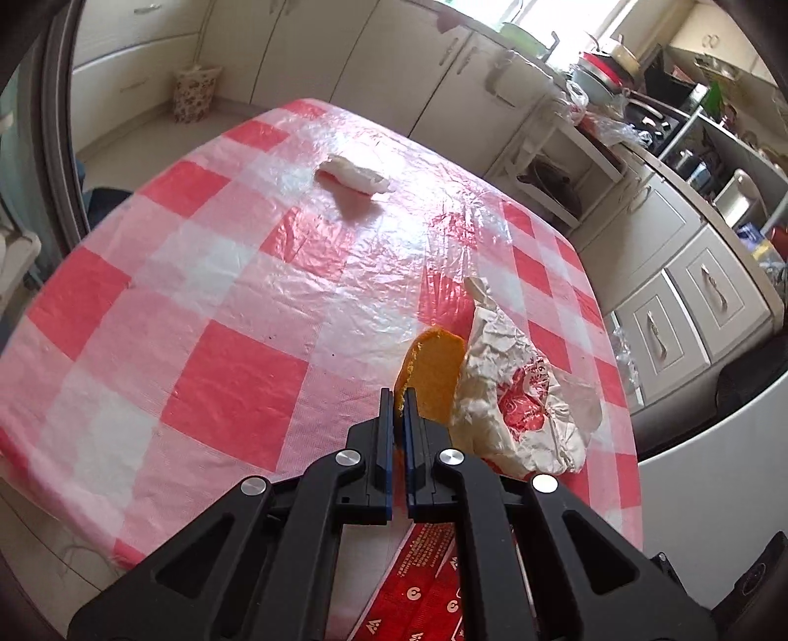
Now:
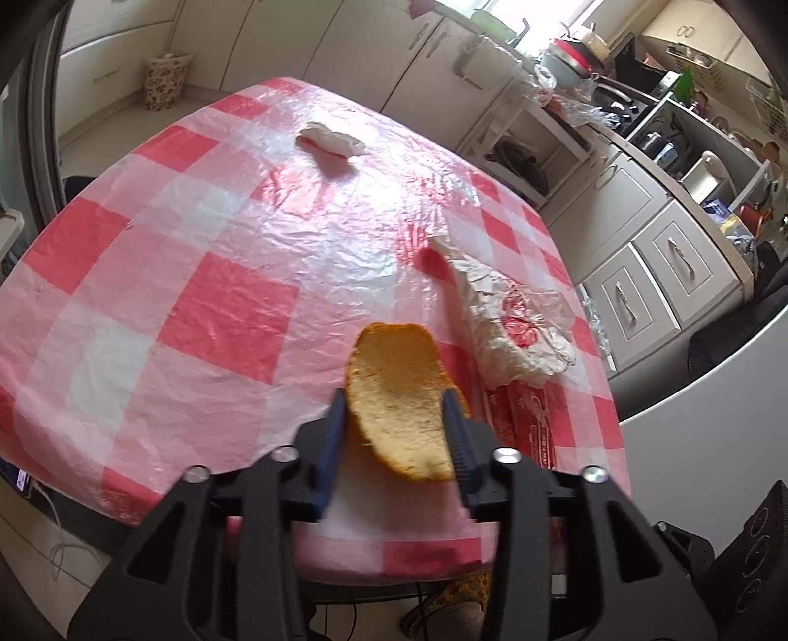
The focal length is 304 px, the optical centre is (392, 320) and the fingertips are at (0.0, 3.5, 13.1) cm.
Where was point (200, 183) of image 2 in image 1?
[207, 232]
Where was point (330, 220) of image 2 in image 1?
[347, 275]
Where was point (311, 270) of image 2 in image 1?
[322, 341]
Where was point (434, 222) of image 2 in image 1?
[462, 269]
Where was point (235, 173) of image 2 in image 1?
[244, 220]
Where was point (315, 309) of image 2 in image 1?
[324, 387]
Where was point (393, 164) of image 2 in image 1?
[421, 200]
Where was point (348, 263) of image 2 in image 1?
[363, 328]
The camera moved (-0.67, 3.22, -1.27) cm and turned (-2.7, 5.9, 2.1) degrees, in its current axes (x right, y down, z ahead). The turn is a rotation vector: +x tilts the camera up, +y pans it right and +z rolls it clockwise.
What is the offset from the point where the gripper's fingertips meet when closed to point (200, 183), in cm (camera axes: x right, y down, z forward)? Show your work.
In image 1: (207, 232)
Lens distortion: too large to triangulate
Depth by eye ≈ 15.2 cm
Right of the camera ≈ -12.3 cm
Down from the camera ≈ -8.8 cm
From the fingertips = (right, down, depth) - fingertips = (-12.3, -8.8, 15.2) - (0.0, 3.5, 13.1) = (-12.3, -12.3, 2.1) cm
If I closed now, would that point be between the fingertips? no
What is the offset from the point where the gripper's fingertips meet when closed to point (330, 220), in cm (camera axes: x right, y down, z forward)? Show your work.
In image 1: (347, 275)
Lens distortion: too large to triangulate
Depth by eye ≈ 19.4 cm
Right of the camera ≈ -4.1 cm
Down from the camera ≈ -6.7 cm
From the fingertips = (right, down, depth) - fingertips = (-4.1, -6.7, 19.4) - (0.0, 3.5, 13.1) = (-4.1, -10.2, 6.3) cm
If I closed now, would that point be between the fingertips? no
